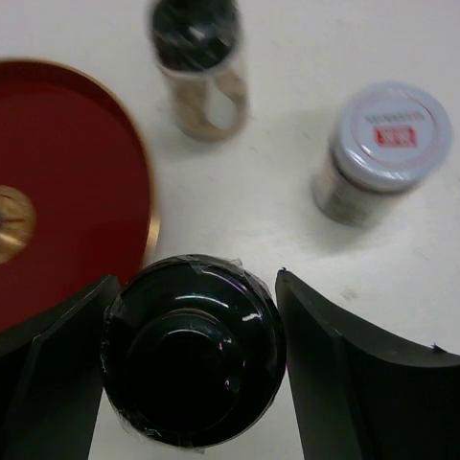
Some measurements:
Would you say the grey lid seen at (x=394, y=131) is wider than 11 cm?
no
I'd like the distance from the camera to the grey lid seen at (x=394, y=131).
The camera is 20.6 cm from the grey lid seen at (x=394, y=131).
